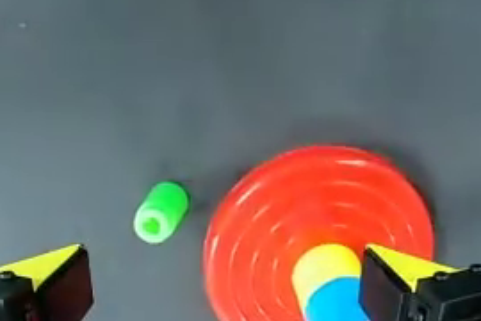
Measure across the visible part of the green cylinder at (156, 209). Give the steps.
Actual size ~ 2.5 cm
Endpoints: (143, 200), (178, 224)
Size in the image = sqrt((178 - 143)**2 + (224 - 200)**2) = 42 px
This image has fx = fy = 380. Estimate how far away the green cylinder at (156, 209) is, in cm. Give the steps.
Distance from the camera = focal length * actual size / size in the image = 380 * 2.5 / 42 = 22.6 cm
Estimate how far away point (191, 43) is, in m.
0.25
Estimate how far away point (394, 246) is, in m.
0.23
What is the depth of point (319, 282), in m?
0.20
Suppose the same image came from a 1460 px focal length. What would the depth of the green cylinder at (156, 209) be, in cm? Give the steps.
Distance from the camera = focal length * actual size / size in the image = 1460 * 2.5 / 42 = 86.9 cm
